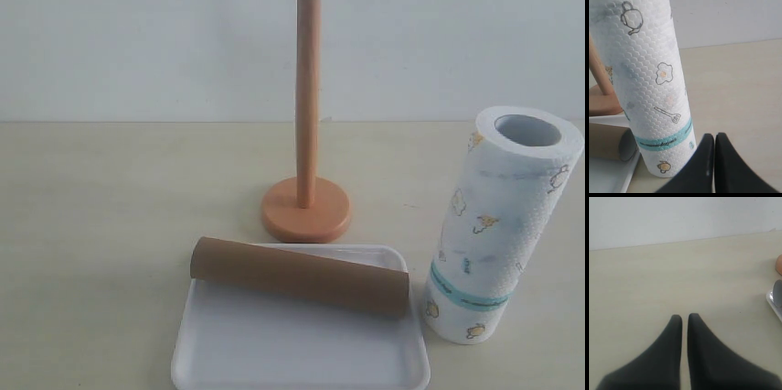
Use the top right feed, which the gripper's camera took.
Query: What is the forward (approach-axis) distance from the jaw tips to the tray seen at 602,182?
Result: 5.6 in.
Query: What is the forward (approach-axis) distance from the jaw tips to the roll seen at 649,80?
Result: 4.0 in.
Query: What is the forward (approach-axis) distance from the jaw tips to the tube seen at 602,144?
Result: 6.6 in.
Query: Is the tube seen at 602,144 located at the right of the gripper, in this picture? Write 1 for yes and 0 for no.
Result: 0
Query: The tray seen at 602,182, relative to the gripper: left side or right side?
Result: Left.
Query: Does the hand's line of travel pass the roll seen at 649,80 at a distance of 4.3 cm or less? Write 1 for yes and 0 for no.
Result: 0
